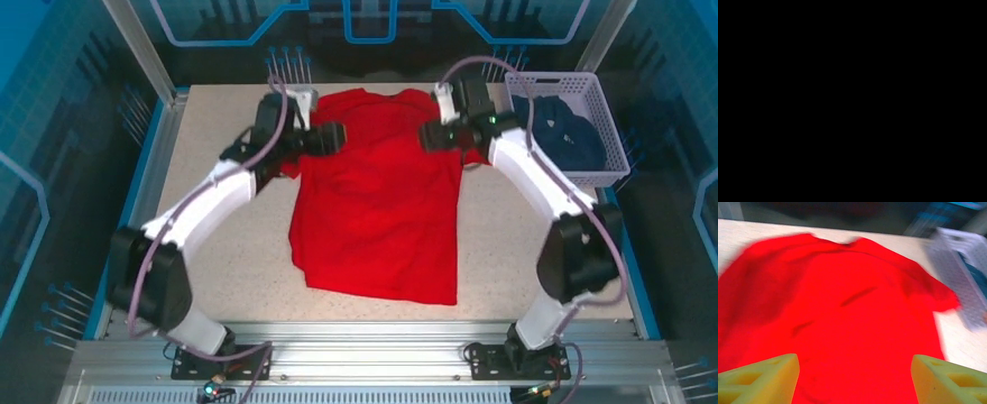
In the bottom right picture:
distance left right from fingers to the red cloth at (844, 311)?
=> Something like 2.1cm left.
Tool tip moves 15cm along its heading. Still short of the red cloth at (844, 311) afterwards?
=> yes
